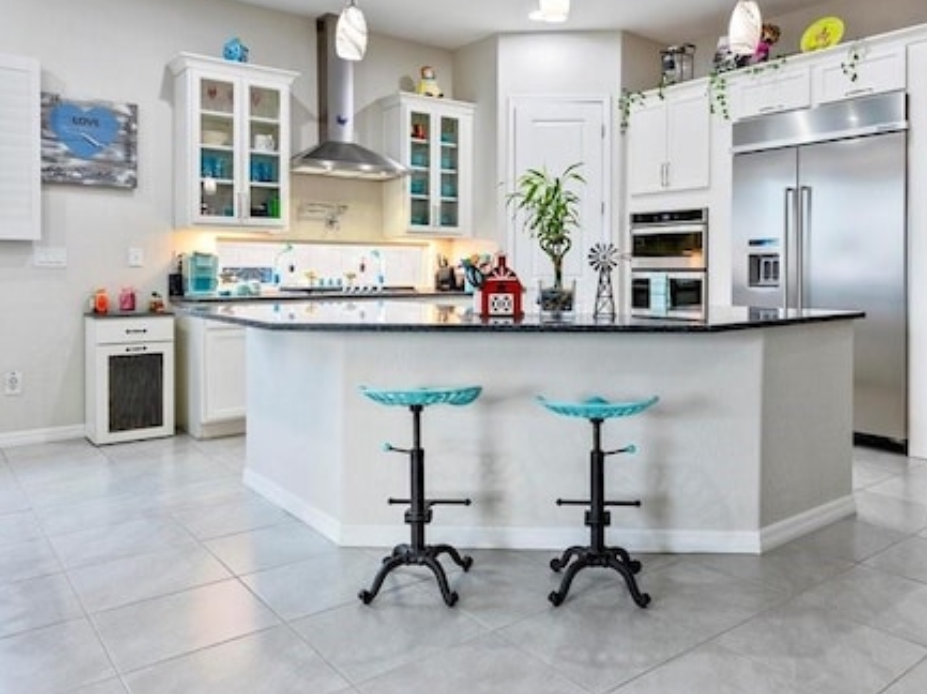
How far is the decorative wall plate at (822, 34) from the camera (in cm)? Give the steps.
Endpoints: (799, 39), (845, 28)
Physical size ≈ 31.3 cm
Size in the image = sqrt((845 - 799)^2 + (39 - 28)^2) = 47 px
Focal length ≈ 750 px
Depth = focal length * physical size / size in the image = 750 * 31.3 / 47 = 499.5 cm
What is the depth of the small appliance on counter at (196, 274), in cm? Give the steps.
Endpoints: (199, 251), (199, 297)
Physical size ≈ 31.4 cm
Size in the image = 297 - 251 = 46 px
Depth = focal length * physical size / size in the image = 750 * 31.4 / 46 = 512.0 cm
